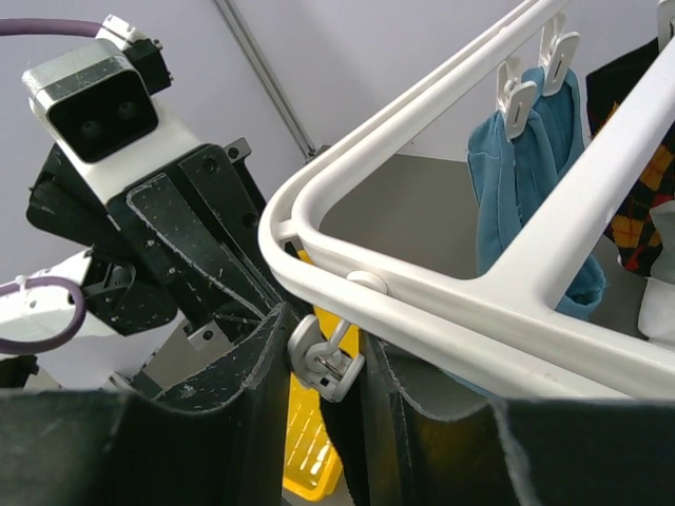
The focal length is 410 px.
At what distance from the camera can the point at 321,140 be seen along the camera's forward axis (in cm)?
110.3

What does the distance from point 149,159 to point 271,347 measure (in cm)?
14.0

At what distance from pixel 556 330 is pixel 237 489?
0.062m

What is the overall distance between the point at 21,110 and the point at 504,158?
0.765m

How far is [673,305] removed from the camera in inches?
20.32

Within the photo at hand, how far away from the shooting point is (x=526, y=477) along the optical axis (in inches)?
1.24

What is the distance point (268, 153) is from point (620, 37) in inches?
30.17

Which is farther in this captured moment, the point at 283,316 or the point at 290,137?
the point at 290,137

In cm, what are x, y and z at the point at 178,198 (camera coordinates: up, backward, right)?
(2.7, -19.1, -7.4)

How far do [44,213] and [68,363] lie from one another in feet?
2.368

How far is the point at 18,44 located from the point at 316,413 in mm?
749

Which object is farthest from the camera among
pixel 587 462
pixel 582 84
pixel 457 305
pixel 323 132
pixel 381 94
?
pixel 323 132

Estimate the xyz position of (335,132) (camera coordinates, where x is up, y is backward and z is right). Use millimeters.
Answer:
(313, -1038, -4)

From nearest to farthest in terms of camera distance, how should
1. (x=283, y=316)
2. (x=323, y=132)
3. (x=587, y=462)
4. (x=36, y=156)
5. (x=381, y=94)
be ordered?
(x=587, y=462) → (x=283, y=316) → (x=36, y=156) → (x=381, y=94) → (x=323, y=132)

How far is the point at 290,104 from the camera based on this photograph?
3.437 feet

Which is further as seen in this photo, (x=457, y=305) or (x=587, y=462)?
(x=457, y=305)

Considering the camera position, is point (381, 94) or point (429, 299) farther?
point (381, 94)

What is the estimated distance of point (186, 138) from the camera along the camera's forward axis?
20.3cm

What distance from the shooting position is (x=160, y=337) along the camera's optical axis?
3.177 feet

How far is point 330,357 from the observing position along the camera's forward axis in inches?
5.05

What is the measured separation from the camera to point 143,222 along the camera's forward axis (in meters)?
0.196

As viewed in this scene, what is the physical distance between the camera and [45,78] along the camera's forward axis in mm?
165

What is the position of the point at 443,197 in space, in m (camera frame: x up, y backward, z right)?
(0.118, -0.826, 0.212)
